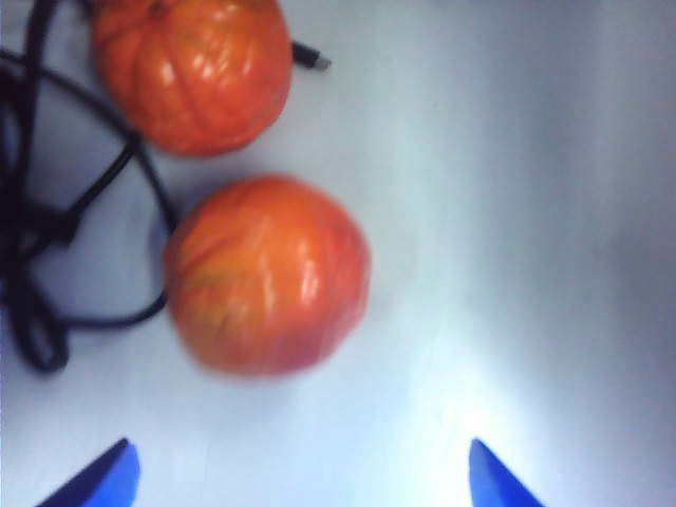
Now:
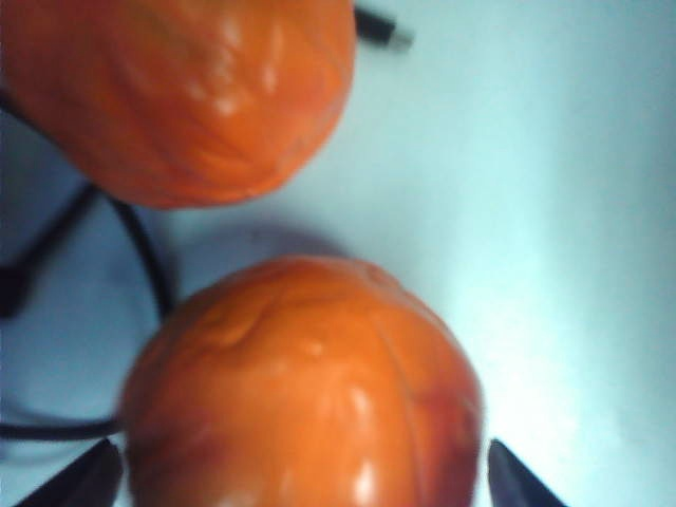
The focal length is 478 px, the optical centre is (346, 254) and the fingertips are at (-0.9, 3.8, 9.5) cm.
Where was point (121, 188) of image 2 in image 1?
[164, 135]
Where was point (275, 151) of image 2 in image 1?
[248, 113]
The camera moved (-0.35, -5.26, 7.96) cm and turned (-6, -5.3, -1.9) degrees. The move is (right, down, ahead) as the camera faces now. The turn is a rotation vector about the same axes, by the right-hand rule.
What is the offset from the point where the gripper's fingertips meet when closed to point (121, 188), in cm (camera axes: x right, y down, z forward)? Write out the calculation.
Same point in image 1: (164, 135)
Lens distortion: small
Without the rotation = (164, 135) rotated by (6, 5.3, 1.9) degrees = (213, 79)
Parallax in y = 79 - 188 = -109 px
Pixels from centre = 79 - 254 = -175 px
Depth = (focal length × move down - pixels from centre × move ahead) / parallax = (478 × (-5.26) - (-175) × 7.96) / (-109) = (-2514.28 - (-1393)) / (-109) = -1121.28 / (-109) = 10.3 cm
Right of the camera = (x - centre x) × depth / focal length = (121 - 346) × 10.3 / 478 = -4.8 cm
Down from the camera = (y - centre y) × depth / focal length = (188 - 254) × 10.3 / 478 = -1.4 cm
Offset = (right, down, depth) - fingertips = (-4.8, -1.4, 10.3) - (-0.9, 3.8, 9.5) = (-3.9, -5.2, 0.8) cm
Between the fingers? no
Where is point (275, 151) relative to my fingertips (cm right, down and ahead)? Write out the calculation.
Same point in image 1: (248, 113)
Lens distortion: small
Without the rotation = (248, 113) rotated by (6, 5.3, 1.9) degrees = (296, 57)
Parallax in y = 57 - 151 = -94 px
Pixels from centre = 57 - 254 = -197 px
Depth = (focal length × move down - pixels from centre × move ahead) / parallax = (478 × (-5.26) - (-197) × 7.96) / (-94) = (-2514.28 - (-1568.12)) / (-94) = -946.16 / (-94) = 10.1 cm
Right of the camera = (x - centre x) × depth / focal length = (275 - 346) × 10.1 / 478 = -1.5 cm
Down from the camera = (y - centre y) × depth / focal length = (151 - 254) × 10.1 / 478 = -2.2 cm
Offset = (right, down, depth) - fingertips = (-1.5, -2.2, 10.1) - (-0.9, 3.8, 9.5) = (-0.6, -6.0, 0.6) cm
Between the fingers? no
